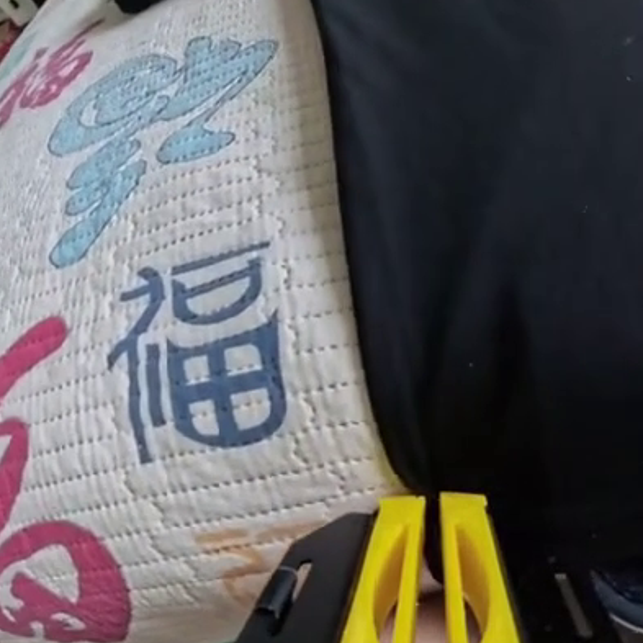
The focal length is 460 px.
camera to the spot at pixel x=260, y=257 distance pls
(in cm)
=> The depth is 34.6 cm.
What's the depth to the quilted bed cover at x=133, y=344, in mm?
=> It's about 347 mm away.
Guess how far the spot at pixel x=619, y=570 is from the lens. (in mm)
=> Depth: 217 mm.
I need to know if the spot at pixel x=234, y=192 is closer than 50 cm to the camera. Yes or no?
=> yes
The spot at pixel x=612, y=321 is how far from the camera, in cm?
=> The depth is 24.4 cm.
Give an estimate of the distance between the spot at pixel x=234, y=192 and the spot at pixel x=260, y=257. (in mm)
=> 79 mm
